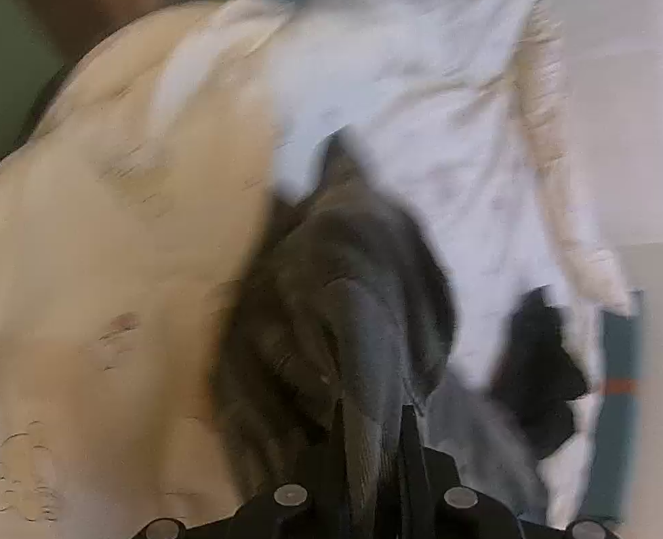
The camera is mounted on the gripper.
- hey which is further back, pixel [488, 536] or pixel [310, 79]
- Pixel [310, 79].
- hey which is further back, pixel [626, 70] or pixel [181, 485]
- Pixel [626, 70].
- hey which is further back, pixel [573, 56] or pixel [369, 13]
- Pixel [573, 56].
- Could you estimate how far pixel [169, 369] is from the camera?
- 19.8 cm.
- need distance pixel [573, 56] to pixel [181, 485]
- 158.5 cm.
